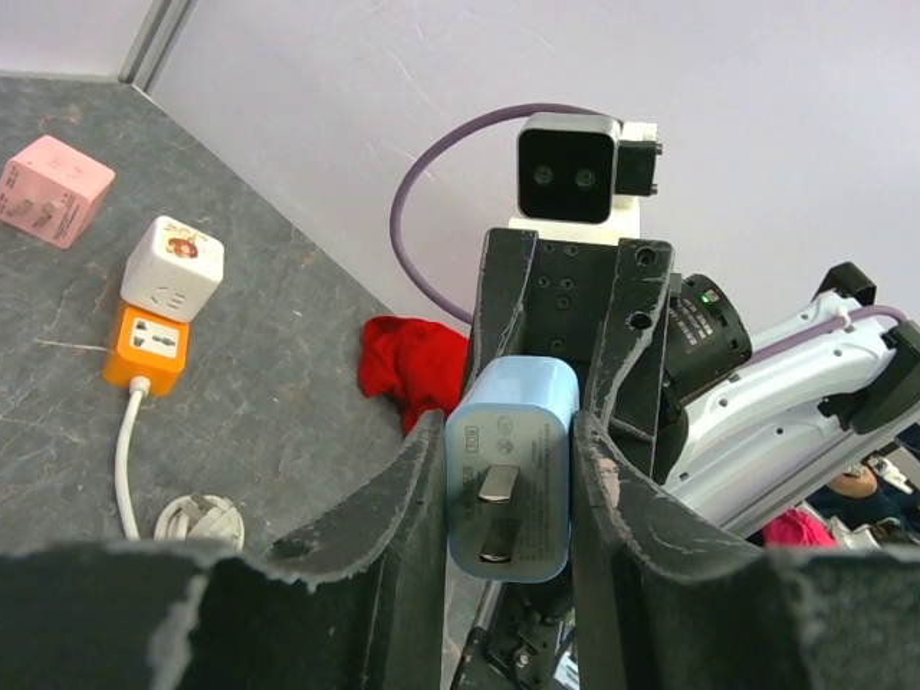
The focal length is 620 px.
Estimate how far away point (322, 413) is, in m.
0.609
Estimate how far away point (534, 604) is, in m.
0.576
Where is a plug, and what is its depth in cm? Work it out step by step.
Position in the image: (176, 262)
Opposite edges: (154, 312), (194, 229)
Apparent size = √((194 - 154)² + (312 - 229)²) = 92 px
True size ≈ 7.4 cm
Depth = focal length × true size / apparent size = 620 × 7.4 / 92 = 49.9 cm
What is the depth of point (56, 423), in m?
0.423
